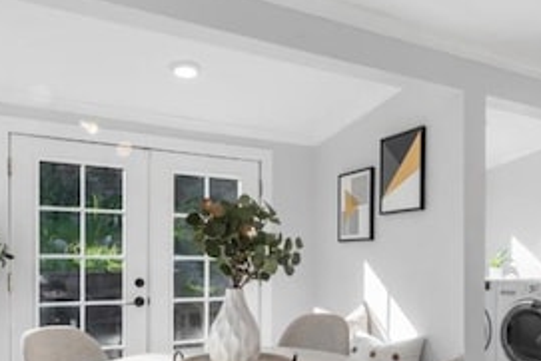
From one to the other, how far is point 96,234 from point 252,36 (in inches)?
76.0

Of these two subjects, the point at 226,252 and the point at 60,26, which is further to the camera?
the point at 60,26

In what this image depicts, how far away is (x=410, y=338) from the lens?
336 cm

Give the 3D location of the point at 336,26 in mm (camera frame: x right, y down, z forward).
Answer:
(334, -724, 2829)

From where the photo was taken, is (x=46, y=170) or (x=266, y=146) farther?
(x=266, y=146)

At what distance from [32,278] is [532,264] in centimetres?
425

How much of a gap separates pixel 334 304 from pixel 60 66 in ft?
8.17

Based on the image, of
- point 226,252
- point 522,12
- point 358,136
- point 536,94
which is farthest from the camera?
point 358,136

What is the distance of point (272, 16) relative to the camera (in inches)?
105

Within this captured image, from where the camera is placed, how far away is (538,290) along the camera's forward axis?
3.94 m

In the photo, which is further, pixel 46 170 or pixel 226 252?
pixel 46 170

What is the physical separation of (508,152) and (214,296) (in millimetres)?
3168

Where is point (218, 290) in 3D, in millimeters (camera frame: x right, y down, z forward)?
(-390, 866, 4195)

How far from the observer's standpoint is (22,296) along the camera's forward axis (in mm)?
3518

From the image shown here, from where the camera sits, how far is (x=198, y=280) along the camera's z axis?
4.12 metres

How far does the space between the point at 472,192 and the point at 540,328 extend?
1.59 metres

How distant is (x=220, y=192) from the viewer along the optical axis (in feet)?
14.1

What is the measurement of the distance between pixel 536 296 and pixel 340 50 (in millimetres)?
2495

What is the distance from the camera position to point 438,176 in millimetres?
3332

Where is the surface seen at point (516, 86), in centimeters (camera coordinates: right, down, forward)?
(152, -55, 343)

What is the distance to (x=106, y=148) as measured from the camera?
3.92 m

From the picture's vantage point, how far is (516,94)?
3.42 m

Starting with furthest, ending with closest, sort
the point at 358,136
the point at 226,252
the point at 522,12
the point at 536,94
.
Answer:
the point at 358,136
the point at 536,94
the point at 522,12
the point at 226,252
